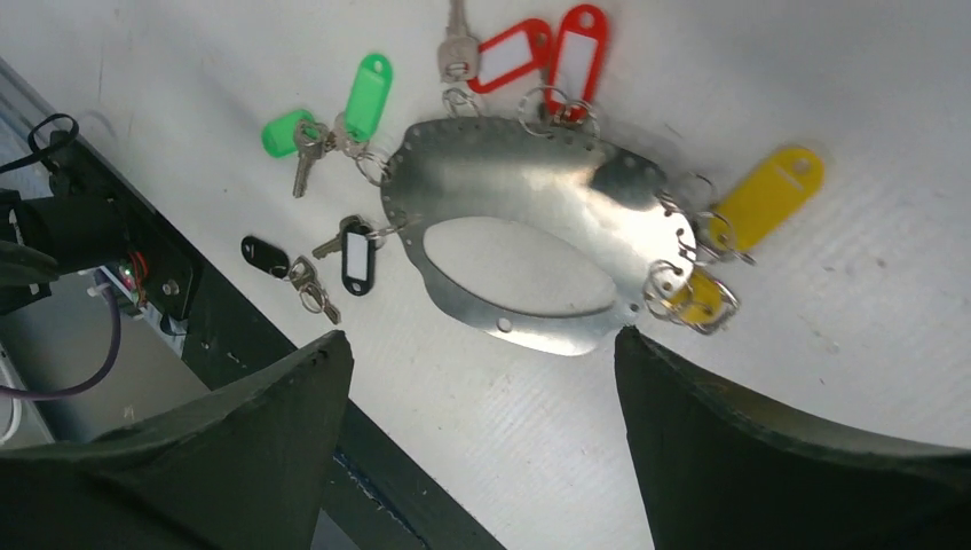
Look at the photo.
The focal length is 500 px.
Query: The green-tagged key at (372, 80) doesn't move. Which direction in the frame, up or down, does the black-tagged key at (265, 257) have to travel to reach it?
Result: up
Query: The red-capped key at (514, 54) wider than 44 mm?
Result: No
Query: If someone slid the red-capped key at (514, 54) over to the black-tagged key at (265, 257), would it travel up or down in the frame?
Result: down
